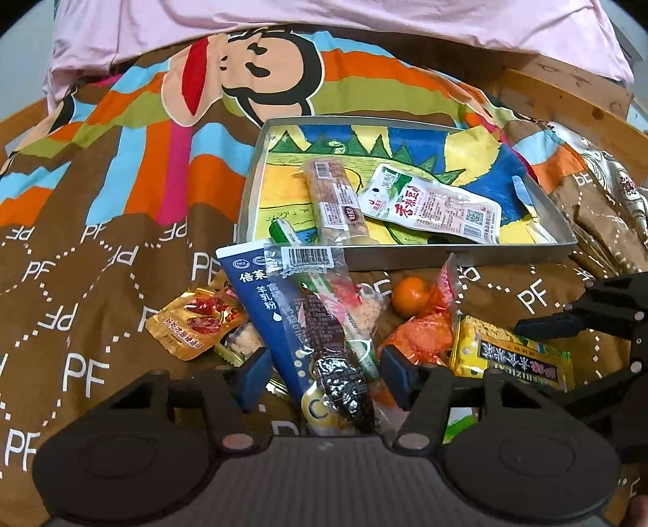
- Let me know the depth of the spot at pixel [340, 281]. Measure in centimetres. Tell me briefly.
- Relative to the camera, the spot at pixel [340, 281] sits at a depth of 19.3 cm.
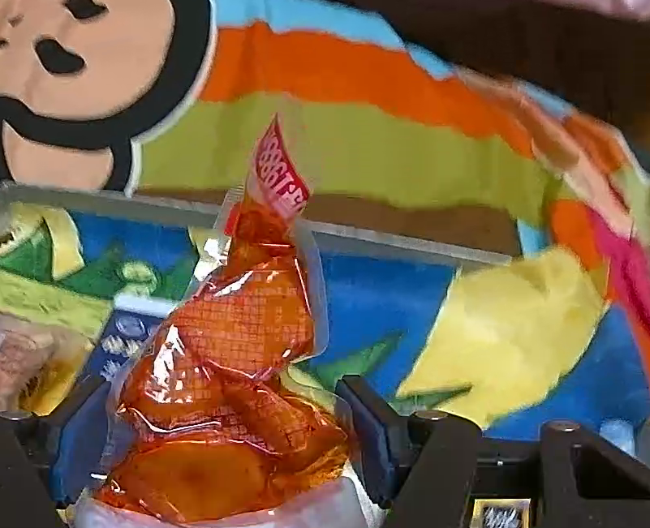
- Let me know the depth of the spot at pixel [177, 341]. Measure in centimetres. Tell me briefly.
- Relative to the camera, the spot at pixel [177, 341] sits at a depth of 13.4 cm.
